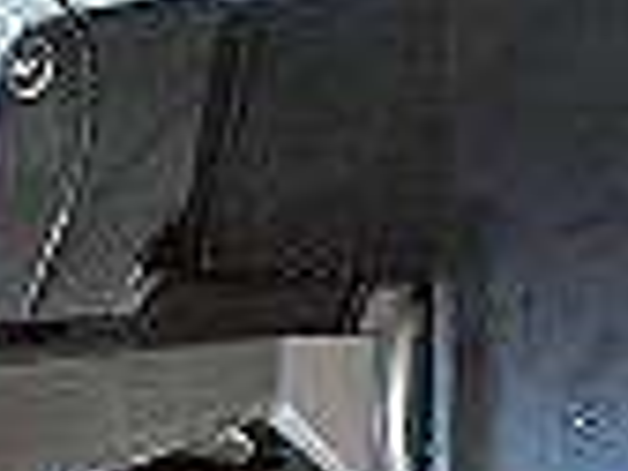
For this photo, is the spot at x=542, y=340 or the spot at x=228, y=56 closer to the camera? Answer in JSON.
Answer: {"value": "spot at x=542, y=340"}
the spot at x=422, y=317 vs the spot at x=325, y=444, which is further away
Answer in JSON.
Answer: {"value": "spot at x=422, y=317"}
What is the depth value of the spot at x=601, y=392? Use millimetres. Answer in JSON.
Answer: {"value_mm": 375}
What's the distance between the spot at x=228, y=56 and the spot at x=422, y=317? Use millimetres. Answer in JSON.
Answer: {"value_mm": 292}
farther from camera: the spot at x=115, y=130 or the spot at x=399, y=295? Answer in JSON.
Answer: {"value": "spot at x=115, y=130"}
